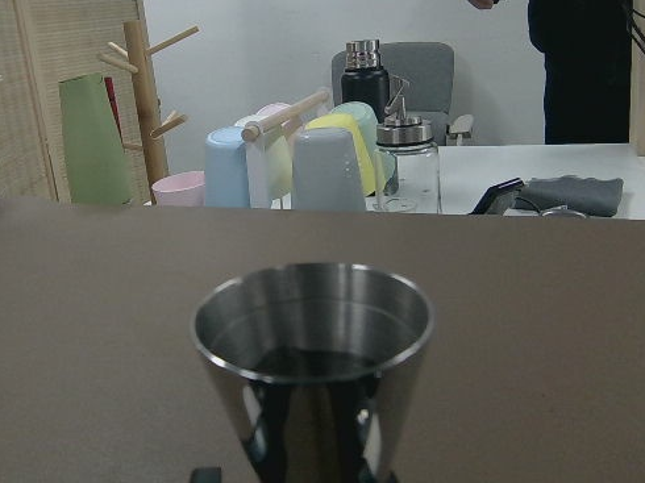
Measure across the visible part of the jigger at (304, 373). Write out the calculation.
Real size ≈ 4.4 cm
Edge pixels: (208, 373), (416, 373)
Apparent size = 416 − 208 = 208 px
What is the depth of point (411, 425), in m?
0.26
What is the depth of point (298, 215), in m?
0.54
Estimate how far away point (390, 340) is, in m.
0.14
